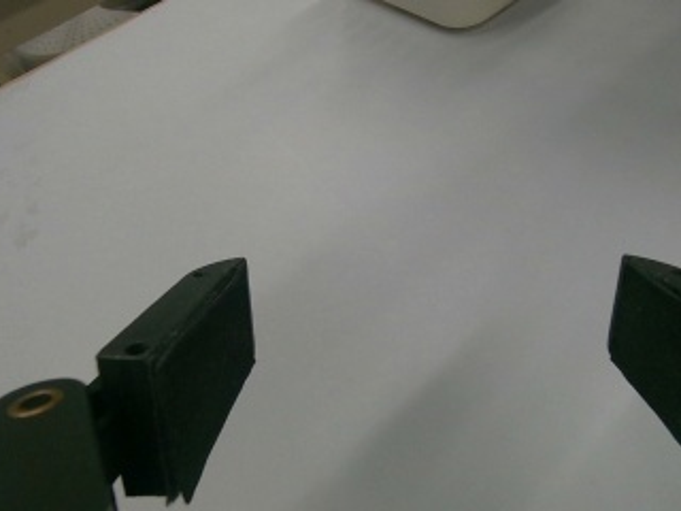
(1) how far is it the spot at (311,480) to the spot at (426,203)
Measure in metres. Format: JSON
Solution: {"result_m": 0.117}
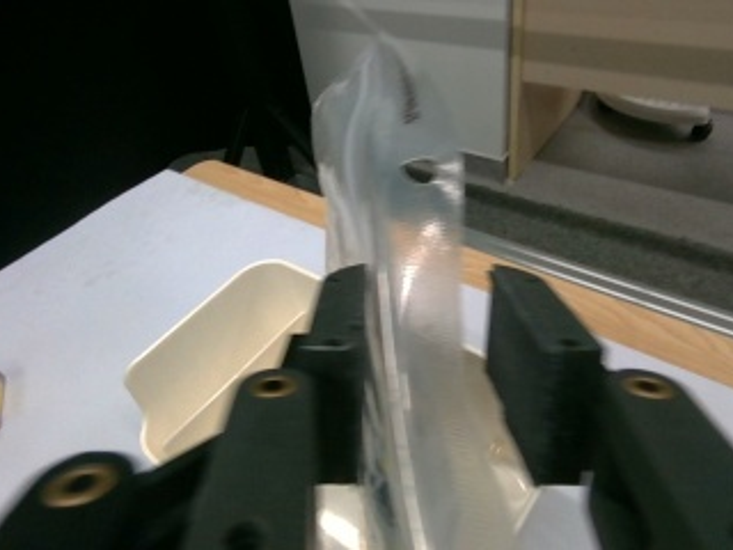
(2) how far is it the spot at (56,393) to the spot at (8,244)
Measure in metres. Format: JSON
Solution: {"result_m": 1.212}
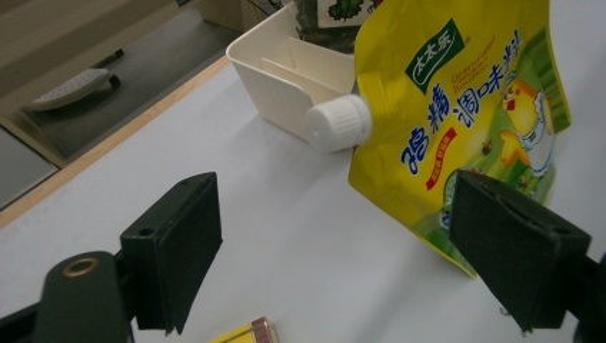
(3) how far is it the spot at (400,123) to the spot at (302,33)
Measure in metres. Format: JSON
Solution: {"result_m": 0.259}
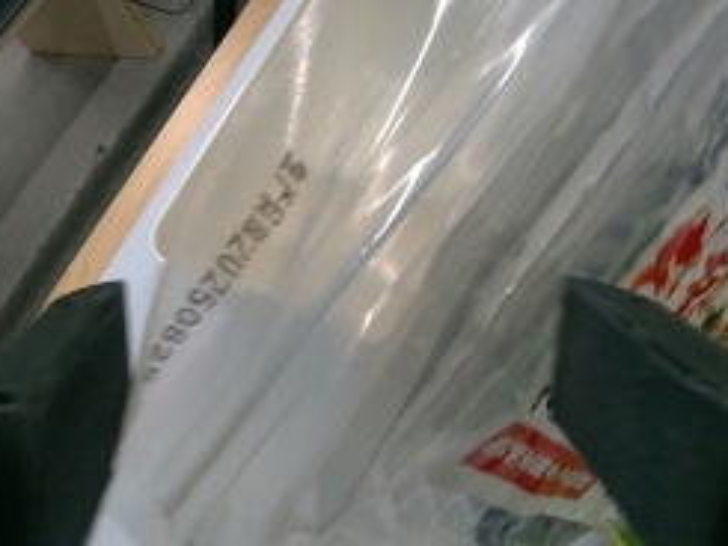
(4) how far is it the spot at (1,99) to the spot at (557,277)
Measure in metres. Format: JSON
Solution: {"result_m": 2.104}
